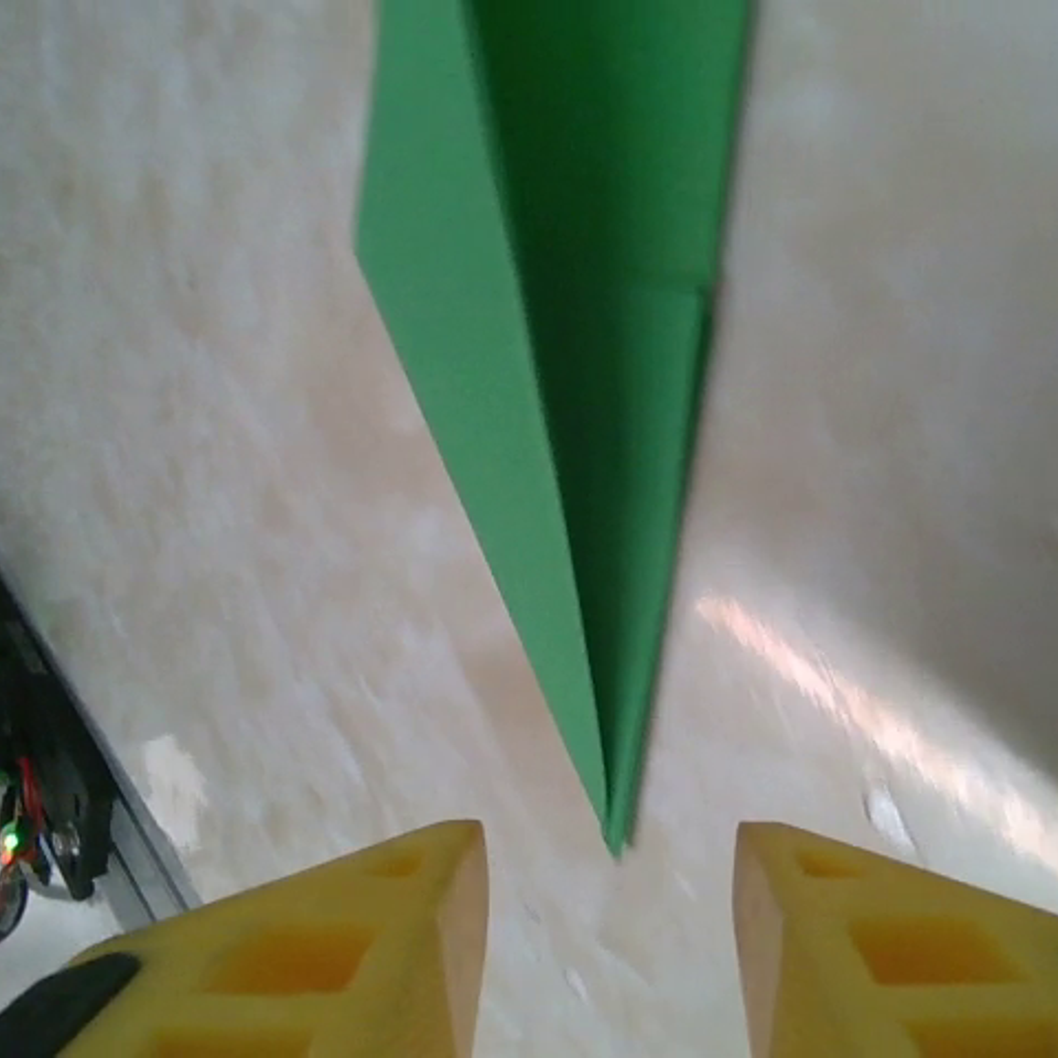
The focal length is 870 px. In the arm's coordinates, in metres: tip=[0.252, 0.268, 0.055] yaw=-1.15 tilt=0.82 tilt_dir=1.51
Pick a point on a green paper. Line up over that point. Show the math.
Green paper: at (549, 148)
Spot straight below the gripper: (821, 758)
Error right in the image ~ -0.052 m
Error up in the image ~ 0.096 m
Image right, in the arm's axes = (cos(yaw), sin(yaw)) = (cos(-1.15), sin(-1.15)) = (0.408, -0.913)
Image up, in the arm's axes = (-sin(yaw), cos(yaw)) = (0.913, 0.408)
Move = error right * image right + error up * image up = -0.052 * (0.408, -0.913) + 0.096 * (0.913, 0.408) = (0.066, 0.087) m
Target = tip + move = (0.252, 0.268) + (0.066, 0.087) = (0.318, 0.355) m
Length of the move = sqrt(0.066**2 + 0.087**2) = 0.109 m
Lined up before moving (within 0.02 m)? 0.109 >= 0.02, so no
